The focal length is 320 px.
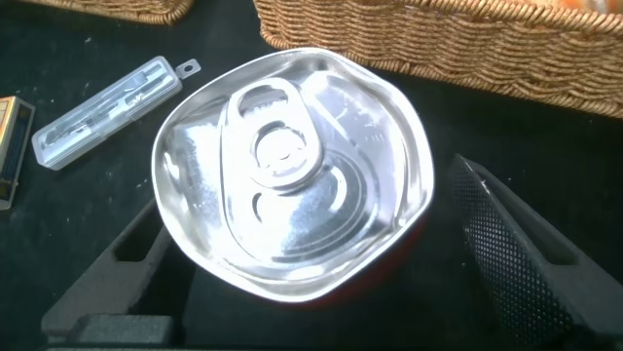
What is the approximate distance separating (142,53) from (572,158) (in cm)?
34.2

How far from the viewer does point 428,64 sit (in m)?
0.218

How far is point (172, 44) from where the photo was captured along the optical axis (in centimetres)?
28.4

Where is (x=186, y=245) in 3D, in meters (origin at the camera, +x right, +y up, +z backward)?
(-0.031, -0.017, -0.081)

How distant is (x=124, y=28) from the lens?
0.994 ft

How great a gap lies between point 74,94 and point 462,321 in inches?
13.79

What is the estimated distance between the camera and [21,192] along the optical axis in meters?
0.251

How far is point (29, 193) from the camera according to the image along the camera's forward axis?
0.249m

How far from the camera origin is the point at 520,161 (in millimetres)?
194

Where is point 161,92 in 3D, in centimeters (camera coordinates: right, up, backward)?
(-11.9, 7.0, -25.4)

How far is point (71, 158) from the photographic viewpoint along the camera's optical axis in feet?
0.819

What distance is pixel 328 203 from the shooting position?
8.1cm

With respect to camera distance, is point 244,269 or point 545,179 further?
point 545,179

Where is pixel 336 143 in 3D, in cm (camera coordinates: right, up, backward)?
(0.8, 1.0, -8.7)

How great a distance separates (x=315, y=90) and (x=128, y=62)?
0.262 m

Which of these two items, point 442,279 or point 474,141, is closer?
point 442,279

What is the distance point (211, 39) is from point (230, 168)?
233 millimetres

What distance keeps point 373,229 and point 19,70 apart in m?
0.393

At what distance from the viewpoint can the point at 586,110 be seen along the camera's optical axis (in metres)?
0.199

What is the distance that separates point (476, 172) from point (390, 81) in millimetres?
143

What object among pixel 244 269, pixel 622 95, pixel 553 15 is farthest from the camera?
pixel 622 95

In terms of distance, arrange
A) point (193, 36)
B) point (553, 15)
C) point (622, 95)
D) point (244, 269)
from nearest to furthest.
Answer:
point (244, 269) < point (553, 15) < point (622, 95) < point (193, 36)
